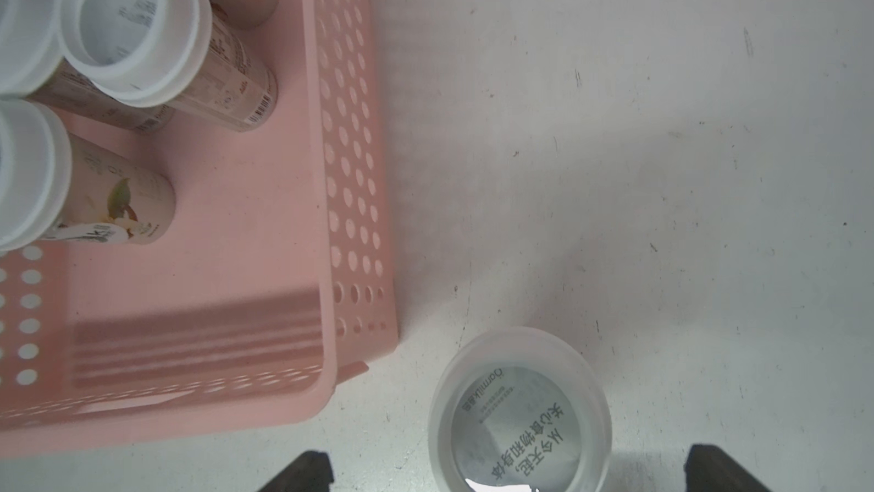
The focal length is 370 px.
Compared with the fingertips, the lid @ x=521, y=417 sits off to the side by one centimetre to the right.
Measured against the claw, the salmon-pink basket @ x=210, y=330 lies left.
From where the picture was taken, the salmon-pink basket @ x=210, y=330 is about twenty-four centimetres away.
